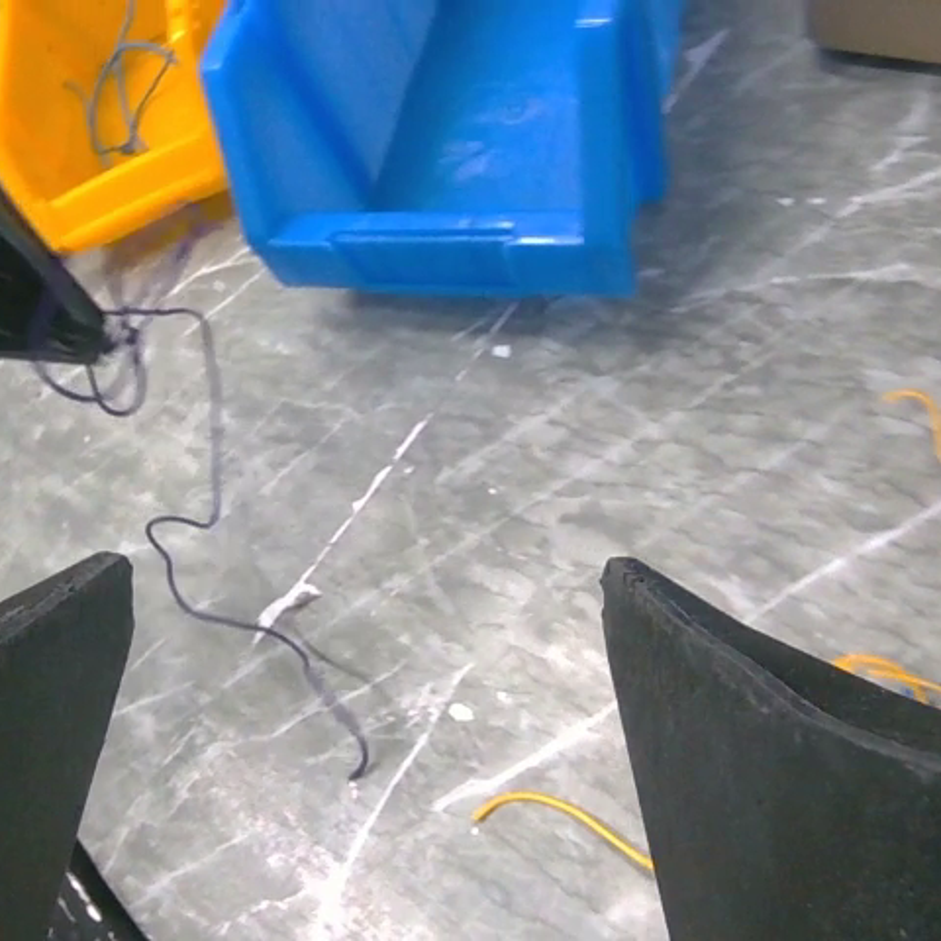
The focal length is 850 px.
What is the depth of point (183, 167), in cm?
41.1
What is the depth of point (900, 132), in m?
0.32
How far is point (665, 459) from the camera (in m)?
0.30
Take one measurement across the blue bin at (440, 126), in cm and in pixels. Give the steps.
Real size ~ 16.6 cm
Edge pixels: (222, 148), (661, 148)
Size in the image = 661 - 222 = 439 px
